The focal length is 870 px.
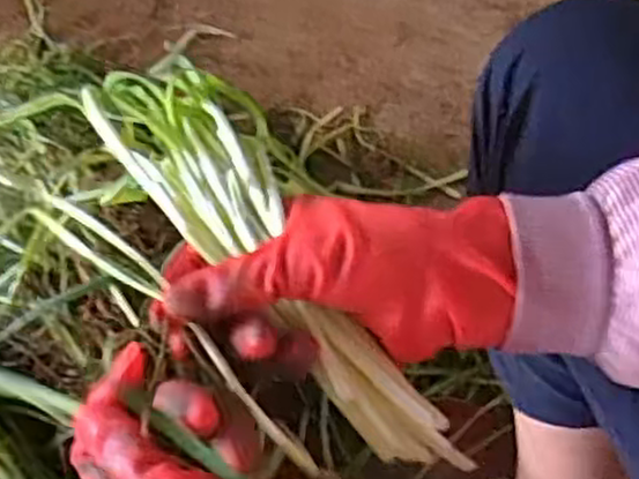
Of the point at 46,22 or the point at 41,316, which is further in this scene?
the point at 46,22

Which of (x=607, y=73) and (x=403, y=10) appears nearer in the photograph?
(x=607, y=73)

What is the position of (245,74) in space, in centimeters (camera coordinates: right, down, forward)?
(-8.9, -19.8, 104.6)

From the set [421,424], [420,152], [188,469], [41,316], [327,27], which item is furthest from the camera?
[327,27]

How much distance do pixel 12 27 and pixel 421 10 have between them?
520mm

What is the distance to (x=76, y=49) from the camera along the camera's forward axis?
1.08 meters

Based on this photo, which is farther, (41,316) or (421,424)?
(41,316)

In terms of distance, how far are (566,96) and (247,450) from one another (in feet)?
0.74

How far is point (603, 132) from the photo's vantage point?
16.46 inches

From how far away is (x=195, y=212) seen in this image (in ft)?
1.22

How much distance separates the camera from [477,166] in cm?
45.1

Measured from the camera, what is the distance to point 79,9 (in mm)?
1124

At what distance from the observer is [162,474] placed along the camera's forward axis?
0.31 m

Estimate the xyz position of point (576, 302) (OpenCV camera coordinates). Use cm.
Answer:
(10.1, 2.5, 34.1)

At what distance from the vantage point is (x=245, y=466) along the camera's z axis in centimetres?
31.2

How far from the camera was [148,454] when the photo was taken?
314mm

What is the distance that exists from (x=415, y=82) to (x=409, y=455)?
751 mm

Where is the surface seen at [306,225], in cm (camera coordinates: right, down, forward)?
(-0.5, -0.6, 34.9)

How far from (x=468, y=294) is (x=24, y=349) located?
0.37m

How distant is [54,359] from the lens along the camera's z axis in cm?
58.4

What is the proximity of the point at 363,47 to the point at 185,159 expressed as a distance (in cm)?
72.5

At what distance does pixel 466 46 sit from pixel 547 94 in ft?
2.25

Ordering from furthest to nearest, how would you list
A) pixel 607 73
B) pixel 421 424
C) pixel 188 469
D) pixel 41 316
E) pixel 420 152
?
1. pixel 420 152
2. pixel 41 316
3. pixel 607 73
4. pixel 421 424
5. pixel 188 469
